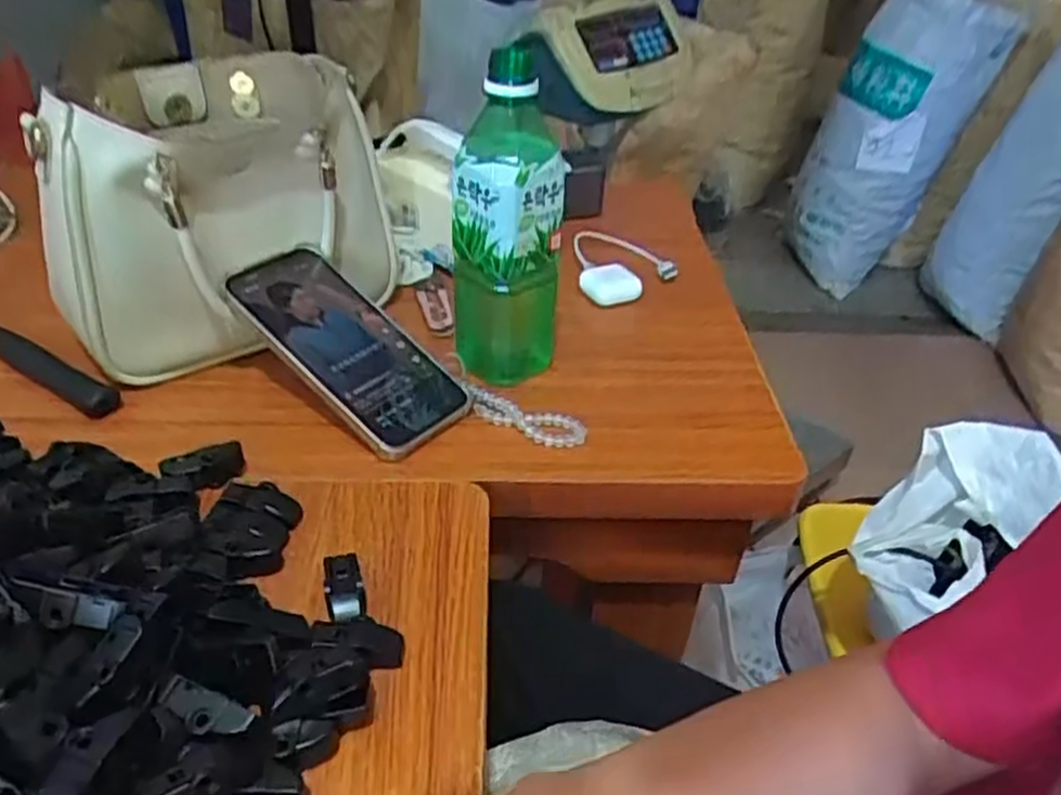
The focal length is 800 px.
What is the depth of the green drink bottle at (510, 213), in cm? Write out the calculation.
Opposite edges: (508, 45), (508, 386)
True size ≈ 22.8 cm
Size in the image = 386 − 45 = 341 px
Depth = focal length × true size ÷ size in the image = 800 × 22.8 ÷ 341 = 53.5 cm
